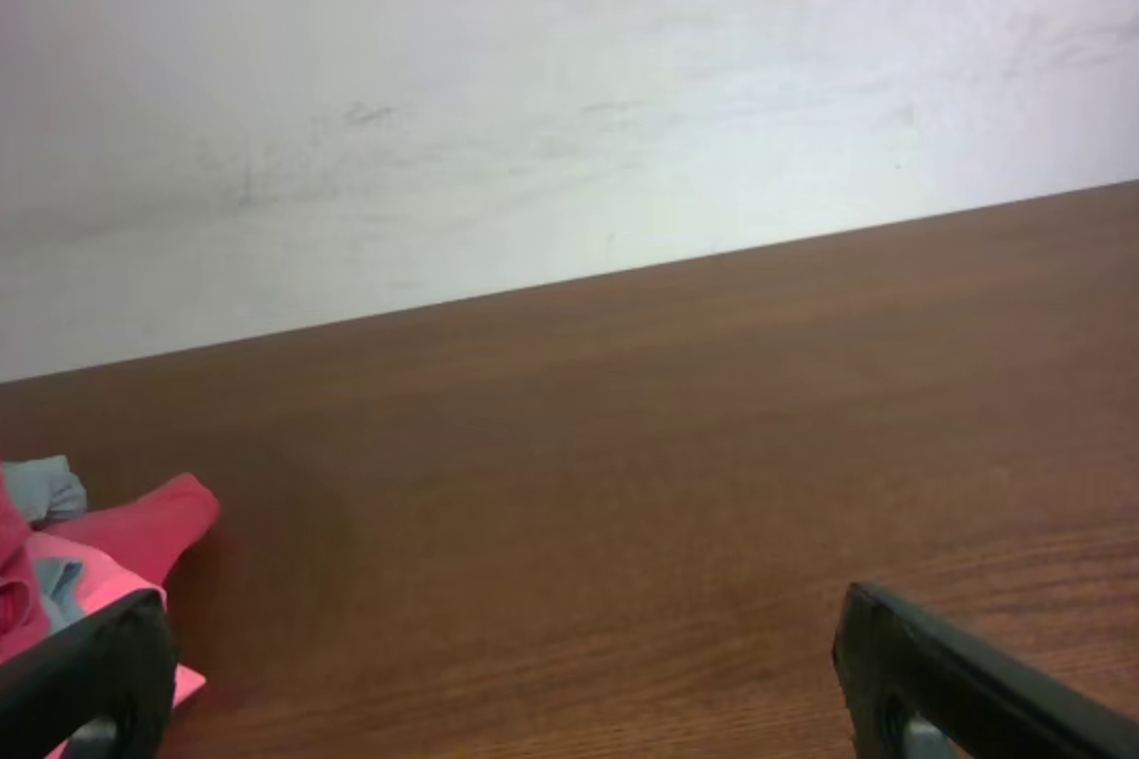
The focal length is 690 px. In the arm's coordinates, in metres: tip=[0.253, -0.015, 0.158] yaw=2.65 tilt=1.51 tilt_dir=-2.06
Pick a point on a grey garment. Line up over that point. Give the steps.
Grey garment: at (47, 492)
Spot straight below the gripper: below the image
Gap right in the image ~ -0.263 m
Gap up in the image ~ 0.216 m
Image right, in the arm's axes = (cos(yaw), sin(yaw)) = (cos(2.65), sin(2.65)) = (-0.882, 0.472)
Image up, in the arm's axes = (-sin(yaw), cos(yaw)) = (-0.472, -0.882)
Move = gap right * image right + gap up * image up = -0.263 * (-0.882, 0.472) + 0.216 * (-0.472, -0.882) = (0.130, -0.315) m
Goal = tip + move = (0.253, -0.015) + (0.130, -0.315) = (0.383, -0.330) m
Length of the move = sqrt(0.130**2 + (-0.315)**2) = 0.341 m
Lined up before moving (within 0.02 m)? 0.341 >= 0.02, so no
